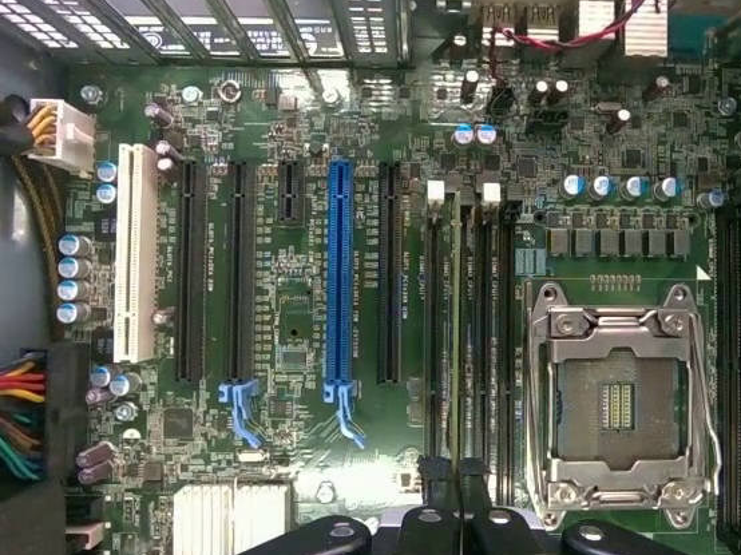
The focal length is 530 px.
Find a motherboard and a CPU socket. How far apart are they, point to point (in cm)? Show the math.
Motherboard: pixel (357, 276), depth ≈ 22.0 cm
CPU socket: pixel (619, 416), depth ≈ 21.9 cm
Difference across the image ≈ 12.4 cm
Depth difference = 22.0 - 21.9 = 0.1 cm
Straight-line distance = sqrt(difference across the image^2 + depth difference^2) = sqrt(12.4^2 + 0.1^2) = 12.4 cm
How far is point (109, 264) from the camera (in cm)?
21.6
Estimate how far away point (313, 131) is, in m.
0.221
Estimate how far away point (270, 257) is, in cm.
21.9
